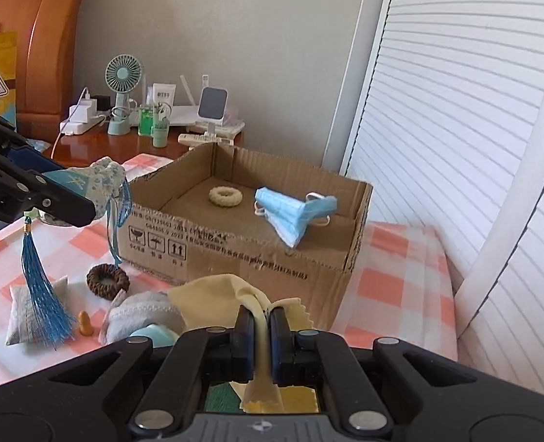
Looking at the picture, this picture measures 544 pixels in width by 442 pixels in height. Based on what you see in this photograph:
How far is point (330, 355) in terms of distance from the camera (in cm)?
8.2

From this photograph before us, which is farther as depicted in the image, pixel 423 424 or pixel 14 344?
pixel 14 344

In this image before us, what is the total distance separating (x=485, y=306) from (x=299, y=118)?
85.4 cm

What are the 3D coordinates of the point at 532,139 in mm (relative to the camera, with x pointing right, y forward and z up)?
(296, 327, 94)

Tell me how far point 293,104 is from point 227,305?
3.368 feet

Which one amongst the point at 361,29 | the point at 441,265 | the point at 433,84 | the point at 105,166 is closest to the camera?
the point at 105,166

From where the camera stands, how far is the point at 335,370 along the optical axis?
0.074 m

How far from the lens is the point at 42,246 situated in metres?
0.374

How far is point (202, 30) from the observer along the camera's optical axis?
3.115 feet

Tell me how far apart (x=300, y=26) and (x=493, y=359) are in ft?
3.189

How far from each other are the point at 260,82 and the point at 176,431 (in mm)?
1090

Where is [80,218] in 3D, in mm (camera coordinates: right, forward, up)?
(-115, 196, 2)

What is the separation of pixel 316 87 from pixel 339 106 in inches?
3.53

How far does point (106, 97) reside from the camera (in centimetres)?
93.6

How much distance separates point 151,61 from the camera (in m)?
0.979

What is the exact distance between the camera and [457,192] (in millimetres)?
539

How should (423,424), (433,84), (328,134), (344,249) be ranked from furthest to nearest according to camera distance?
(328,134) → (433,84) → (344,249) → (423,424)

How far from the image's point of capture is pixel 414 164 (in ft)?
2.273

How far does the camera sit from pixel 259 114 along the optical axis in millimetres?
1095

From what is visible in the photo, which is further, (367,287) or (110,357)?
(367,287)

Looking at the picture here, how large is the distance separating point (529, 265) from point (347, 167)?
815 mm

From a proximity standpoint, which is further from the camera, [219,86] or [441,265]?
[219,86]

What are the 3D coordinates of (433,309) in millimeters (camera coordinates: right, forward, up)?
(196, 400, -105)
